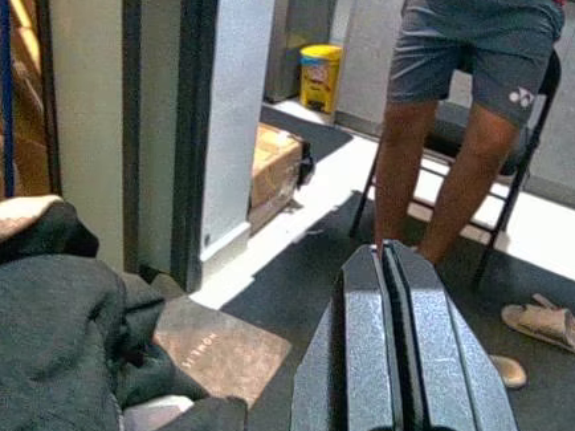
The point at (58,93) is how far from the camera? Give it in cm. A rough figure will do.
Its depth is about 102 centimetres.
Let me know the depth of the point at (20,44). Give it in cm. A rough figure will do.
Somewhere near 118 centimetres.
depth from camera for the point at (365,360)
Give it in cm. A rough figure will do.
The camera is 8 centimetres from the point at (365,360).
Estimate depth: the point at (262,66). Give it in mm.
It's roughly 1148 millimetres from the lens.
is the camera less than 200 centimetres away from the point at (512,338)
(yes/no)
Yes
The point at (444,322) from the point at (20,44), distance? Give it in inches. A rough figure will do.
Roughly 52 inches in a straight line.
